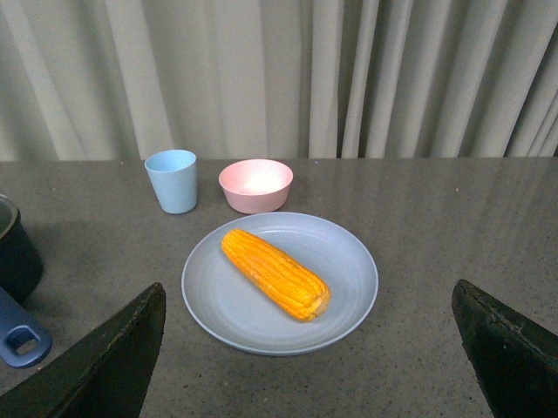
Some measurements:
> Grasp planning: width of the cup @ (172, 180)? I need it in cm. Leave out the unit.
6.6
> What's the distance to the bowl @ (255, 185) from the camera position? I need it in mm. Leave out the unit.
606
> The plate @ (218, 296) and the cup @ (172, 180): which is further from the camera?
cup
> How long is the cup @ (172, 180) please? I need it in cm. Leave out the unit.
10.2
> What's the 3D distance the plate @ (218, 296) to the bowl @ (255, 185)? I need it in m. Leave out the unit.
0.260
